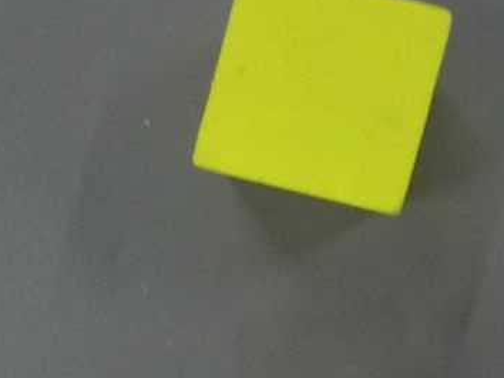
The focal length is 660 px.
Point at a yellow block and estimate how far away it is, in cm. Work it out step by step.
Location: (326, 73)
Opposite edges: (218, 61), (426, 114)
Size in the image = sqrt((426 - 218)**2 + (114 - 61)**2) = 215 px
True size ~ 4.9 cm
Depth = focal length * true size / size in the image = 660 * 4.9 / 215 = 15.0 cm
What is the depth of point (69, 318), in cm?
20.2
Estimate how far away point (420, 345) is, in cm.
20.4
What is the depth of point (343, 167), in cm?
15.0
